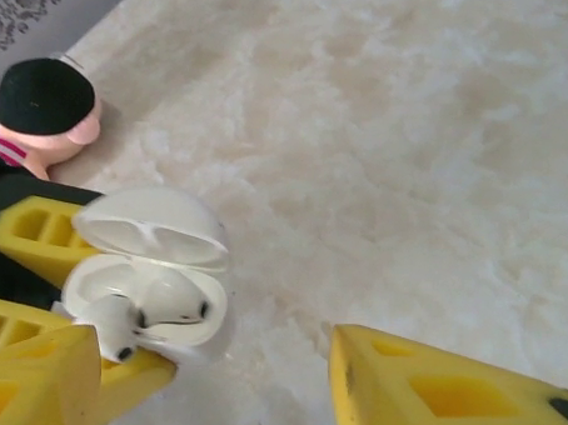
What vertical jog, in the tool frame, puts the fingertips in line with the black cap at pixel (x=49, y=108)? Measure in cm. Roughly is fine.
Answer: Down 8 centimeters.
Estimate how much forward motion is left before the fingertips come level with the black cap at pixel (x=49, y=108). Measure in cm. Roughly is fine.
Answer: ~37 centimeters.
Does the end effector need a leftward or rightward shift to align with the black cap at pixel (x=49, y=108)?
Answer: Left.
